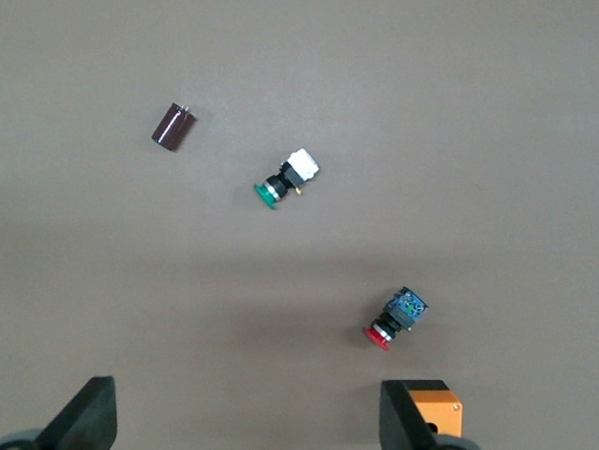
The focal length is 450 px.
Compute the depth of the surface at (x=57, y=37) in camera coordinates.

About 54 cm

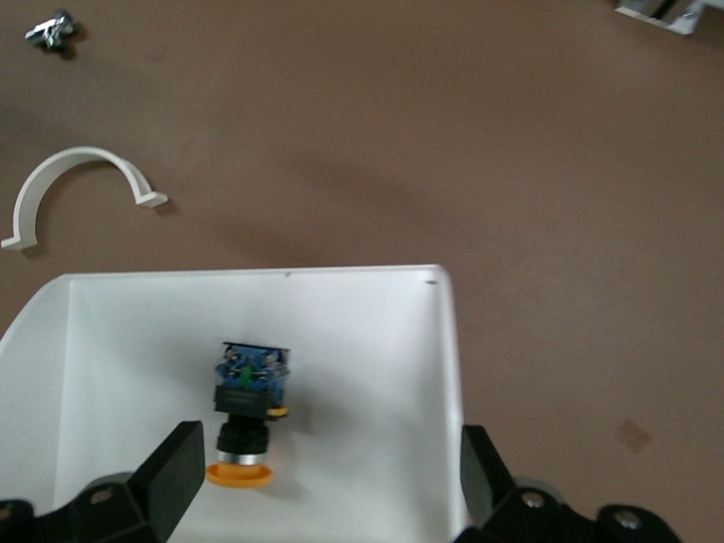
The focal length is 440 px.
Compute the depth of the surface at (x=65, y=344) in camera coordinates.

About 28 cm

